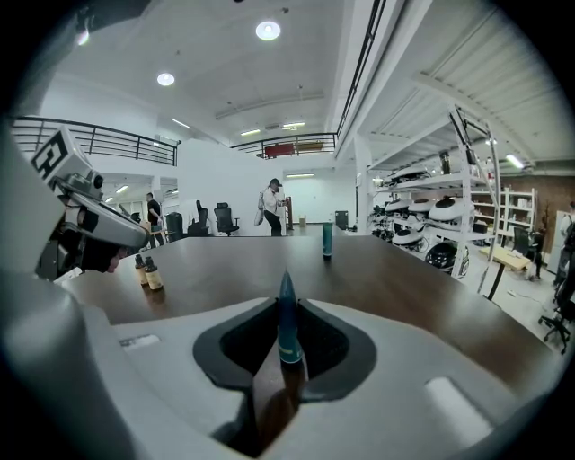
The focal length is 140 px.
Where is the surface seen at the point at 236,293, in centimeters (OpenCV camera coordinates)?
(-10.4, 11.7, 24.5)

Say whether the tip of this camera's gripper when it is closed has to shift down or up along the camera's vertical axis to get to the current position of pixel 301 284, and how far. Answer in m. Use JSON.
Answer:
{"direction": "down", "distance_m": 0.052}

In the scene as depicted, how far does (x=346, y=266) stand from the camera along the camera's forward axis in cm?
33.9

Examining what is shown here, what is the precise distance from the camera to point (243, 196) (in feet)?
12.168

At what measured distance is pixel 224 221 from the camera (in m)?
3.649

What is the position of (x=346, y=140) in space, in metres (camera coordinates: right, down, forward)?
(1.413, -2.339, 2.864)

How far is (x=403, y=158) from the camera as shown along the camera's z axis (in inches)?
54.89

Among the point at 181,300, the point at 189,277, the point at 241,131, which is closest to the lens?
the point at 181,300

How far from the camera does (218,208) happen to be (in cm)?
352.2

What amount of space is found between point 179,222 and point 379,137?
580.8 cm

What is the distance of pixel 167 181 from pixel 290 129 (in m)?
6.744

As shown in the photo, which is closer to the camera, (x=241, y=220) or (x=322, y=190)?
(x=241, y=220)

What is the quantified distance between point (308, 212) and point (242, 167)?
3.432m

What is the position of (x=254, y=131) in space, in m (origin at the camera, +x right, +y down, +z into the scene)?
(-2.031, -5.944, 6.664)

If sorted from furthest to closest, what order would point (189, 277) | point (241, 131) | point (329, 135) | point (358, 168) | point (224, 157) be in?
1. point (241, 131)
2. point (329, 135)
3. point (224, 157)
4. point (358, 168)
5. point (189, 277)

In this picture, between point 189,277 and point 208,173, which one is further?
point 208,173

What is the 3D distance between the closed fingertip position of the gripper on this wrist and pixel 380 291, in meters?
0.217

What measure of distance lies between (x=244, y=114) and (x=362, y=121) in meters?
6.531

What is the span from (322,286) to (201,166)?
4.942 metres

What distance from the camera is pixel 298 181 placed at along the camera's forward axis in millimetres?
5763

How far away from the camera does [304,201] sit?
232.98 inches

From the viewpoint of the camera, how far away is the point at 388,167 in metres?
1.920

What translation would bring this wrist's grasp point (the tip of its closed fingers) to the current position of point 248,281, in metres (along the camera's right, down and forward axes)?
(-0.086, 0.054, 0.184)

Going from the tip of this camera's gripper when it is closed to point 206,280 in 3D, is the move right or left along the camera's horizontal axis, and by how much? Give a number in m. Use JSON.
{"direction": "left", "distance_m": 0.194}

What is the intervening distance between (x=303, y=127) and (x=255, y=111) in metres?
2.803

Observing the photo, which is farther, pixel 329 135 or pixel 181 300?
pixel 329 135

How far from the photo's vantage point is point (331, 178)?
5562 millimetres
